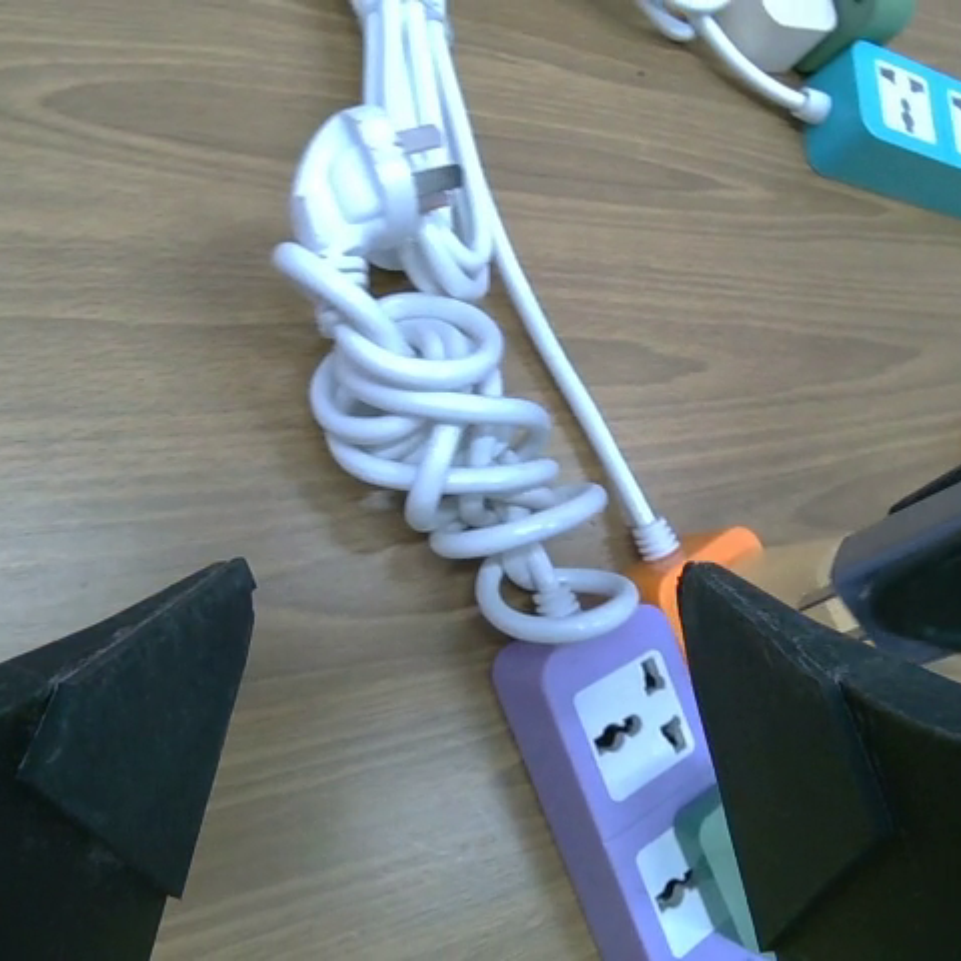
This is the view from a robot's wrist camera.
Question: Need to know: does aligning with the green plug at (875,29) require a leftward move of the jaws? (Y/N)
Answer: N

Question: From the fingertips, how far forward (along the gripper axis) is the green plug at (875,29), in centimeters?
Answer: ~28.9 cm

